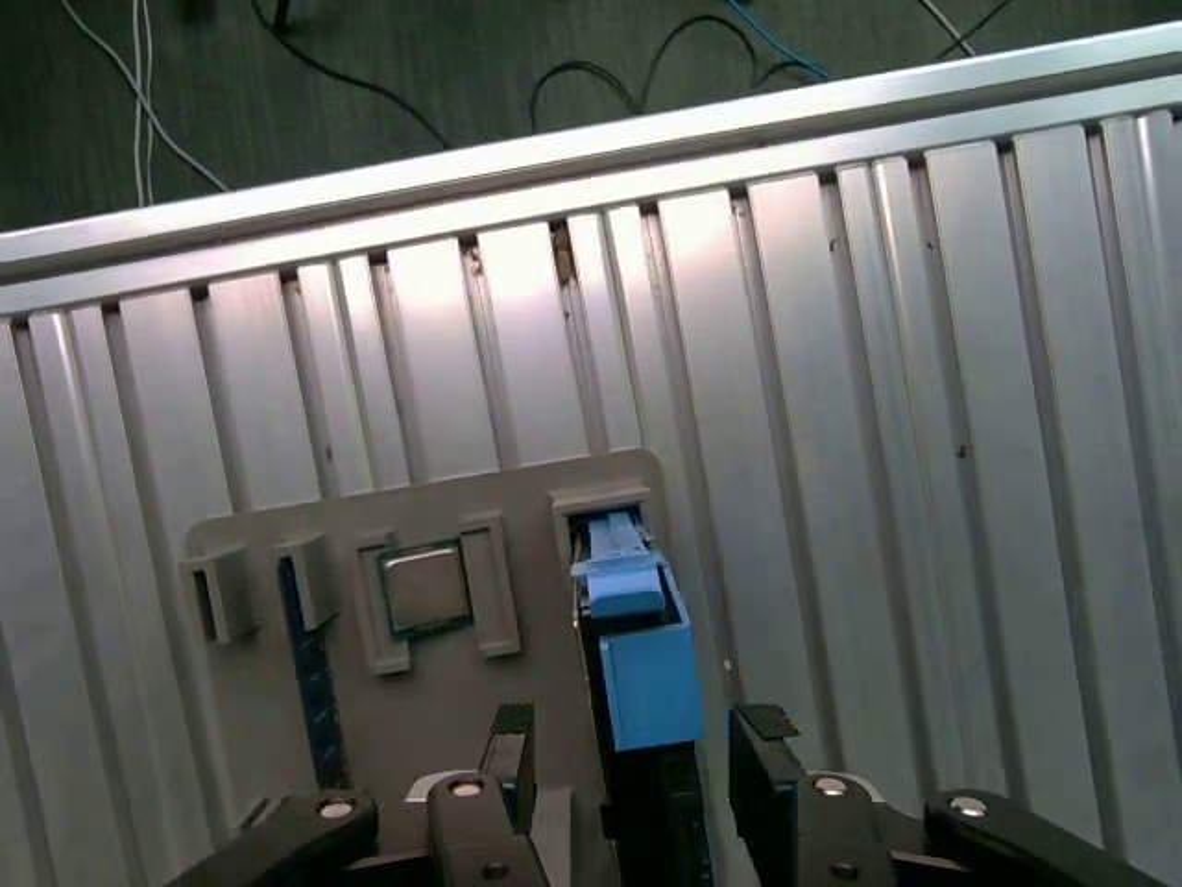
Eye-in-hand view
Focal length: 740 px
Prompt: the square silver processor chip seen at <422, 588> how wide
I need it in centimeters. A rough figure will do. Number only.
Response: 3

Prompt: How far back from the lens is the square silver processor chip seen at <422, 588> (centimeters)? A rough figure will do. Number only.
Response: 31

